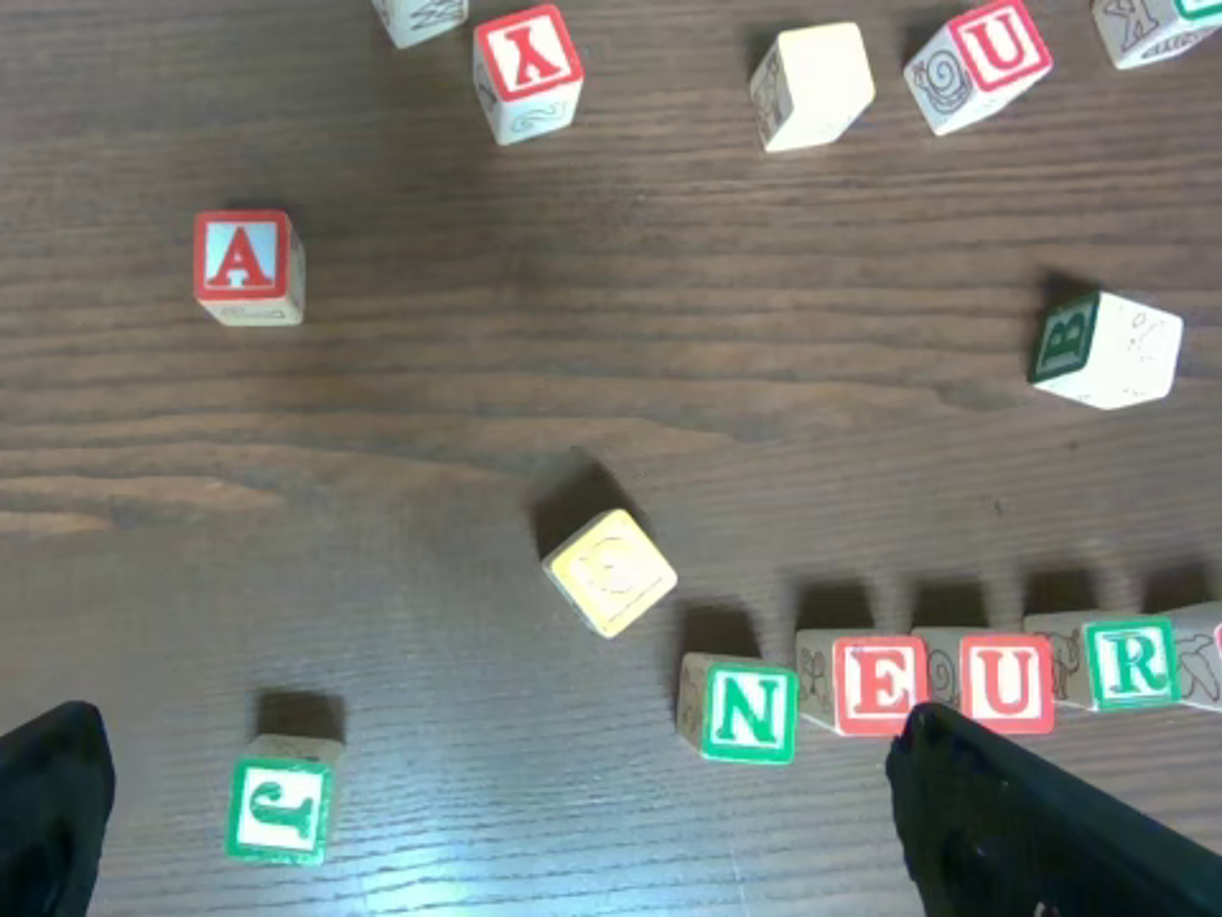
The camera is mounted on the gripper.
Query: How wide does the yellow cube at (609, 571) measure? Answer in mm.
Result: 32 mm.
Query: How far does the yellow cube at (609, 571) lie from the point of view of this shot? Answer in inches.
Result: 10.2 in.
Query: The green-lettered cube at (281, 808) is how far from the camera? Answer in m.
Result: 0.248 m.
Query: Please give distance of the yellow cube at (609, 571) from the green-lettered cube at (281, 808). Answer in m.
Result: 0.123 m.
